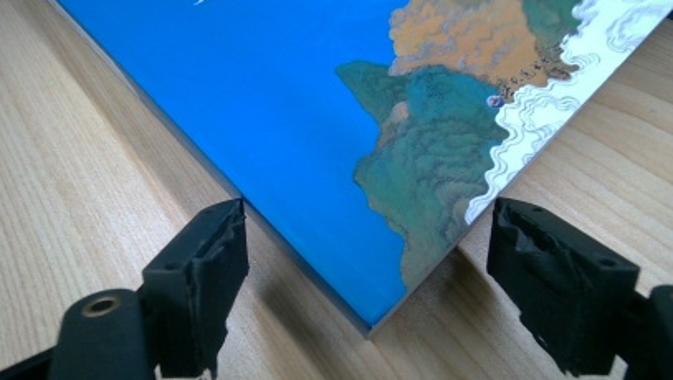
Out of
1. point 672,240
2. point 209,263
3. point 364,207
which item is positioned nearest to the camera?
point 209,263

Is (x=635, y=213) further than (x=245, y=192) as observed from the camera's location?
Yes

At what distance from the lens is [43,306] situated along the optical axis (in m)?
0.110

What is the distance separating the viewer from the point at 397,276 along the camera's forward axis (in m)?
0.079

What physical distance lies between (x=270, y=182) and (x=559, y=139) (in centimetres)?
10.4

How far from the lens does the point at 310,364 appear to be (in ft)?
0.324

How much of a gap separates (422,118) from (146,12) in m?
0.102

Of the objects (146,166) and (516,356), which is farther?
(146,166)

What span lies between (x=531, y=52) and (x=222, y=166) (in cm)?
9.3

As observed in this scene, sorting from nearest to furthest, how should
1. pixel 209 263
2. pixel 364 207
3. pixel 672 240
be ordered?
1. pixel 209 263
2. pixel 364 207
3. pixel 672 240

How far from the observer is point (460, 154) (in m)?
0.089

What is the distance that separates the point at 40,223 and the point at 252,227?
75 millimetres

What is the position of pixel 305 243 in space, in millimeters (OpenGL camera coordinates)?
(-7, -13, -85)

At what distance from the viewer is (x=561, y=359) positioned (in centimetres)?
6.6

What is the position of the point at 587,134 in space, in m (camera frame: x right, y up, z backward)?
(0.090, 0.020, -0.128)

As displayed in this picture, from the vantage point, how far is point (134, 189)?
0.418 ft

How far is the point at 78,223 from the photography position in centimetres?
12.3

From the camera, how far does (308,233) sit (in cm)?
8.6

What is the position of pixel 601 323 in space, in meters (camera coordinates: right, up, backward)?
(0.045, -0.023, -0.061)

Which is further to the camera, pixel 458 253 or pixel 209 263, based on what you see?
pixel 458 253

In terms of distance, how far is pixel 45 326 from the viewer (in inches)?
4.23

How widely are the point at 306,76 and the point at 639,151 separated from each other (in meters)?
0.116

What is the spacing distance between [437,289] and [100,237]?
111mm
